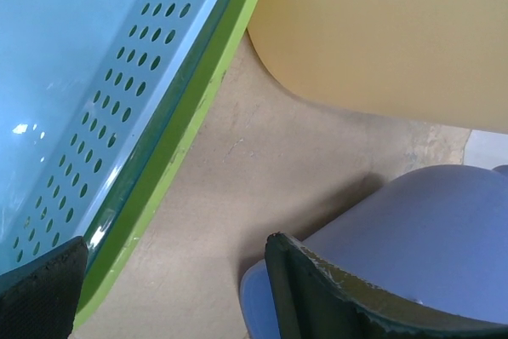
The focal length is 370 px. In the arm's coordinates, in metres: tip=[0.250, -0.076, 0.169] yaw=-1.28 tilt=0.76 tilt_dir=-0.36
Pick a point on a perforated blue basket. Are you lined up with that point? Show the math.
Perforated blue basket: pixel (9, 71)
Where the gripper would land if lowered vertically: (130, 200)
Offset right in the image ≈ -0.048 m
Offset up in the image ≈ 0.069 m
Image right, in the arm's axes = (cos(yaw), sin(yaw)) = (cos(-1.28), sin(-1.28)) = (0.287, -0.958)
Image up, in the arm's axes = (-sin(yaw), cos(yaw)) = (0.958, 0.287)
Move = offset right * image right + offset up * image up = -0.048 * (0.287, -0.958) + 0.069 * (0.958, 0.287) = (0.052, 0.066) m
New position = tip + move = (0.250, -0.076) + (0.052, 0.066) = (0.302, -0.010) m
Length of the move = sqrt(0.052^2 + 0.066^2) = 0.084 m
Lined up (within 0.02 m)? 0.084 >= 0.02, so no
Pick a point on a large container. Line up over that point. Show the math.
Large container: pixel (423, 45)
Where the gripper would land if lowered vertically: (130, 200)
Offset right in the image ≈ 0.137 m
Offset up in the image ≈ 0.082 m
Image right, in the arm's axes = (cos(yaw), sin(yaw)) = (cos(-1.28), sin(-1.28)) = (0.287, -0.958)
Image up, in the arm's axes = (-sin(yaw), cos(yaw)) = (0.958, 0.287)
Move = offset right * image right + offset up * image up = 0.137 * (0.287, -0.958) + 0.082 * (0.958, 0.287) = (0.118, -0.108) m
New position = tip + move = (0.250, -0.076) + (0.118, -0.108) = (0.368, -0.184) m
Length of the move = sqrt(0.118^2 + (-0.108)^2) = 0.160 m
Lined up already (within 0.02 m)? 0.160 >= 0.02, so no
